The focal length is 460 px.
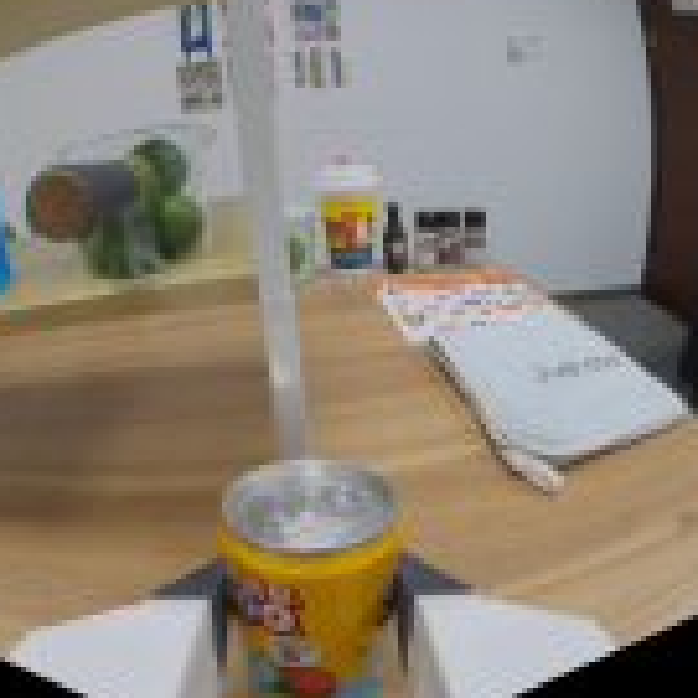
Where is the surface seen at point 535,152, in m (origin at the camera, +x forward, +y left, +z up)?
(1.990, -0.963, 0.975)

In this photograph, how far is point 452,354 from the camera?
37.6 centimetres

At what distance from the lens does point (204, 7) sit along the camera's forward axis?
142.3 centimetres

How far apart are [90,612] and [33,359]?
1.236 ft

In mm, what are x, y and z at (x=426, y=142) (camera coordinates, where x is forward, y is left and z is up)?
(1883, -371, 932)

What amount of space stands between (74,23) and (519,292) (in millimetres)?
559

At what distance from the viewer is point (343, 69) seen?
1.673 meters

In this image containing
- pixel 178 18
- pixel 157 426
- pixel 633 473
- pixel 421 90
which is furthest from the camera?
pixel 421 90

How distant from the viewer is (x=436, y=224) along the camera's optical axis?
61.4cm

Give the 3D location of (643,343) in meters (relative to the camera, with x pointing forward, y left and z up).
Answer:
(1.939, -1.510, 0.017)

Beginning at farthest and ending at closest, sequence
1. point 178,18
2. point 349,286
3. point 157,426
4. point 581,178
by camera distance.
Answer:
point 581,178, point 178,18, point 349,286, point 157,426

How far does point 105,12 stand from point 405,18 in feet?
6.265

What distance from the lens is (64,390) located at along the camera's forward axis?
379 mm

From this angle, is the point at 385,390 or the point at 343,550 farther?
the point at 385,390

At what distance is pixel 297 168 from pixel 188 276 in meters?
1.853

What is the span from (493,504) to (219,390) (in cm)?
24.2

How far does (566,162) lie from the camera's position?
6.694 ft

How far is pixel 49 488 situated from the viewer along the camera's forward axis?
260mm

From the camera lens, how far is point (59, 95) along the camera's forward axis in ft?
4.734

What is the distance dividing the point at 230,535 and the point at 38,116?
219.4 centimetres

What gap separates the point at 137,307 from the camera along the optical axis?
14.7 centimetres

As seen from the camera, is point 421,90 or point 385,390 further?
point 421,90

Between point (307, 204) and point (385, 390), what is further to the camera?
point (307, 204)
